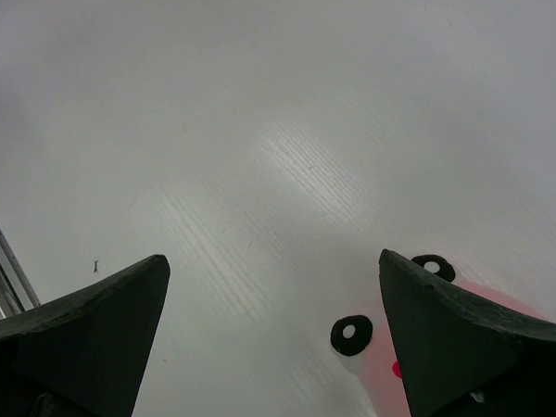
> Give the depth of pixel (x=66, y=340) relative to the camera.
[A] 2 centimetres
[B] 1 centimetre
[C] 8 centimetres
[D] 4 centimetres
C
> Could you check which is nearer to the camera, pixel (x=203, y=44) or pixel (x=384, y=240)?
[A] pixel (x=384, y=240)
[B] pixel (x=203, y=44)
A
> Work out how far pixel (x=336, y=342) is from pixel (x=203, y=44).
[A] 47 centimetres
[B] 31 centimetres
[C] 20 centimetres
B
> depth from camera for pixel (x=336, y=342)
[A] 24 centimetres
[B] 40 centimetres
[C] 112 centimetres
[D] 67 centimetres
A
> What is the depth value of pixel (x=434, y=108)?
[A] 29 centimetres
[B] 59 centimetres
A
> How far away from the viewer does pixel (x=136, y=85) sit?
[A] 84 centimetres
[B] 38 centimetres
B
